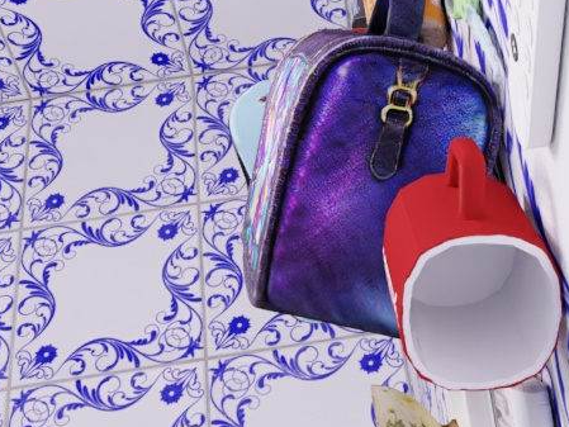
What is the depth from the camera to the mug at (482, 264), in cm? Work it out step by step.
Edge pixels: (455, 138), (513, 386)
True span across the line of sight: about 13.1 cm
Span in pixels = sqrt((513 - 455)^2 + (386 - 138)^2) = 255 px
Focal length: about 1160 px
Distance = focal length * true span / span in pixels = 1160 * 13.1 / 255 = 59.6 cm
